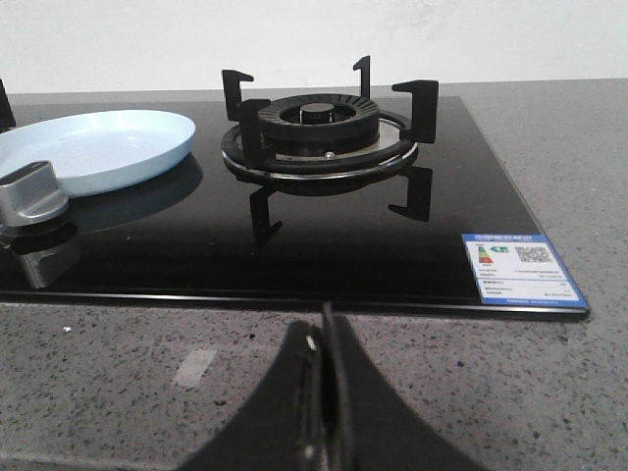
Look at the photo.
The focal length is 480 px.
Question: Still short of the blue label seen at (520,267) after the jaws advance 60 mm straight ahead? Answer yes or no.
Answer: yes

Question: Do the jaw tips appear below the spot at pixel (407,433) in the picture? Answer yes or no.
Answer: no

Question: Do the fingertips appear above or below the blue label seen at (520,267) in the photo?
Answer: below

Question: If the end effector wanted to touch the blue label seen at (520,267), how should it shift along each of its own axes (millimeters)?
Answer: right by 105 mm, down by 39 mm and forward by 131 mm

